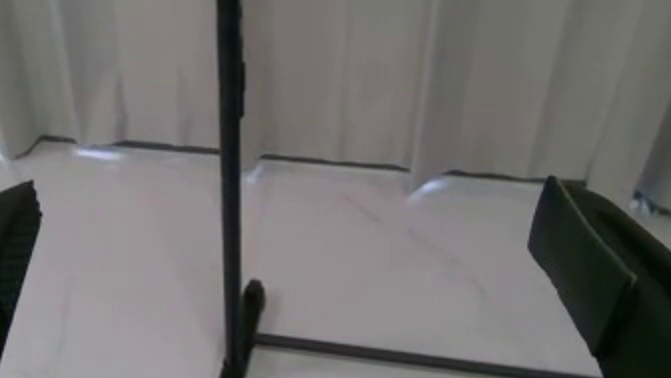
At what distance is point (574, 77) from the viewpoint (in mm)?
1360

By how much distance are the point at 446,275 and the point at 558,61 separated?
1.536 feet

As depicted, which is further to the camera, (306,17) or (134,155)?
(134,155)

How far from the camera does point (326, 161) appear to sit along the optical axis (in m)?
1.521

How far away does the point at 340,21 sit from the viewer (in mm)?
1299

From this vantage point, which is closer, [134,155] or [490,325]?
[490,325]

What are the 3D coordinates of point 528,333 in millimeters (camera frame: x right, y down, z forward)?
(322, 247, 1159)

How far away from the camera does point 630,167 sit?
1.417 meters

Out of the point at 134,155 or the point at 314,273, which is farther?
the point at 134,155

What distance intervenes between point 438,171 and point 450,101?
0.550ft

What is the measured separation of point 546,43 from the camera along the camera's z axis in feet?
4.337

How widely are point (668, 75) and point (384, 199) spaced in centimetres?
57.1

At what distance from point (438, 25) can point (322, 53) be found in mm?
230

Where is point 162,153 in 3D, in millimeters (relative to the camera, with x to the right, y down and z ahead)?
(-411, -86, 1513)

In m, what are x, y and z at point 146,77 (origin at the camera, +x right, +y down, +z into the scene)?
(-0.412, -0.244, 1.389)

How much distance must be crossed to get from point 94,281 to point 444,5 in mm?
823

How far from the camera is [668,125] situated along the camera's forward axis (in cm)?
139.3

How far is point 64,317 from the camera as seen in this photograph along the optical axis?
1.069m

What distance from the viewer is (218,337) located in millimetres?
1076

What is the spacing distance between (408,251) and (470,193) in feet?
0.871

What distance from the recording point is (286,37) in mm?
1315
